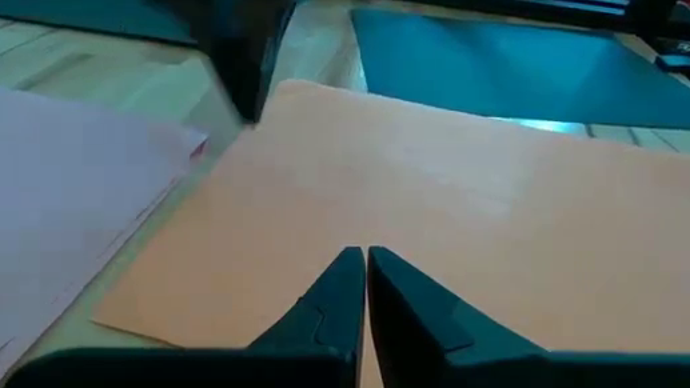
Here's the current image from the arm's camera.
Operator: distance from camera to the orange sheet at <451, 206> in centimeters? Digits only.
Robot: 24.6
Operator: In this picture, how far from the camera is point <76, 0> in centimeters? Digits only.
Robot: 43.1
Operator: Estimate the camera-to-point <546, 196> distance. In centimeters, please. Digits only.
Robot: 26.4
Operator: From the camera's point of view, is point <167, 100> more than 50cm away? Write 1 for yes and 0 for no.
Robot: 0
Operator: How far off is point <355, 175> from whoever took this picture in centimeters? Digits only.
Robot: 25.8
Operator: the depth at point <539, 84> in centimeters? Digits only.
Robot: 38.5
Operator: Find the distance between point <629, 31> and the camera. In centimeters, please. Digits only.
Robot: 50.3
